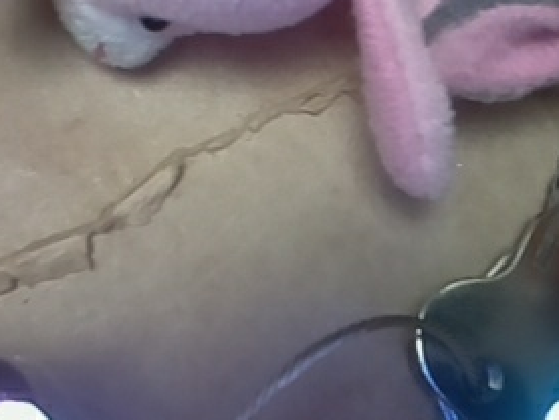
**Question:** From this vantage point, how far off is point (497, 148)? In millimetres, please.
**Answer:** 101 mm.

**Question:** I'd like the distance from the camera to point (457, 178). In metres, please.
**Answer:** Somewhere near 0.100 m.

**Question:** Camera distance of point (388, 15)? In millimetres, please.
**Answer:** I'd say 73 mm.

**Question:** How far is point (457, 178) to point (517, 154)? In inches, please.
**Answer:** My estimate is 0.4 in.

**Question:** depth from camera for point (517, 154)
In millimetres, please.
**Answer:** Depth: 101 mm.

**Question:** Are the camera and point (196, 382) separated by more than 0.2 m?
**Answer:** no

